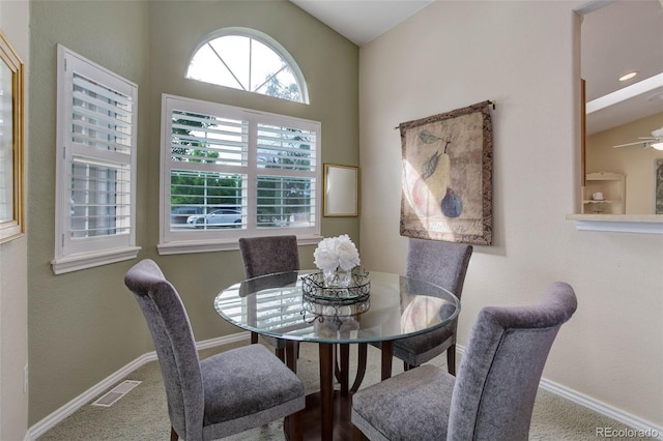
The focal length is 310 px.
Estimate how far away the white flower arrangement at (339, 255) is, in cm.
175.4
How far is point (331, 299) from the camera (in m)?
1.732
